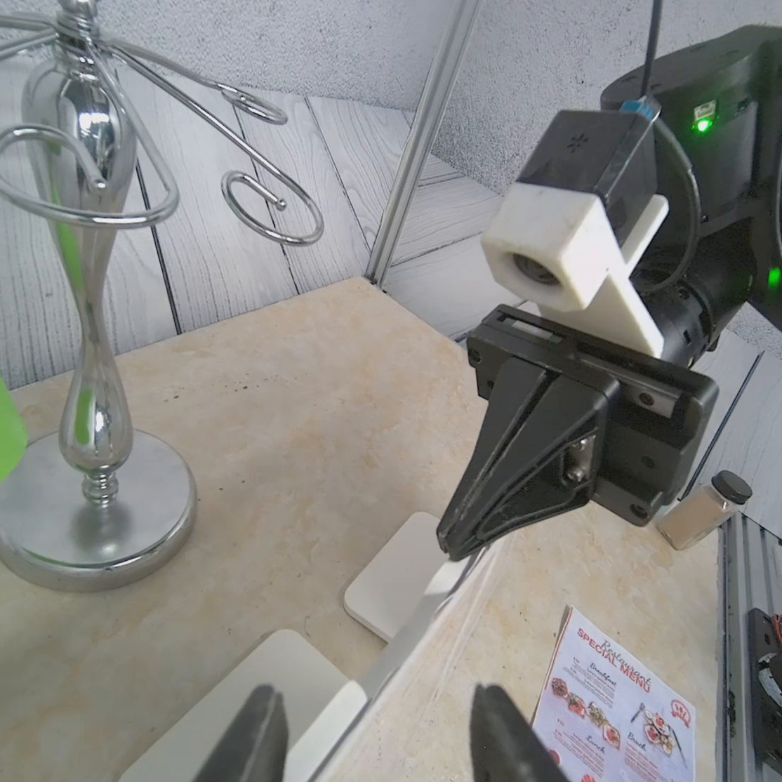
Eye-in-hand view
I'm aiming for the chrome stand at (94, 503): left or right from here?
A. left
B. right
A. left
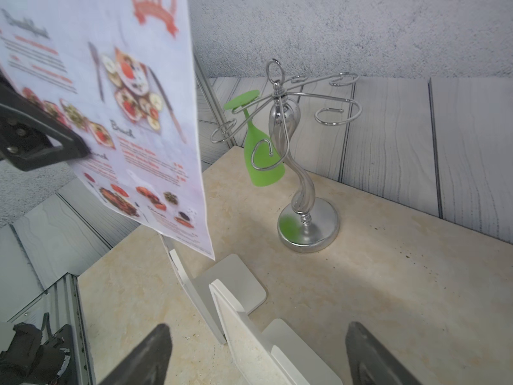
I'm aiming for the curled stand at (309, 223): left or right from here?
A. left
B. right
B. right
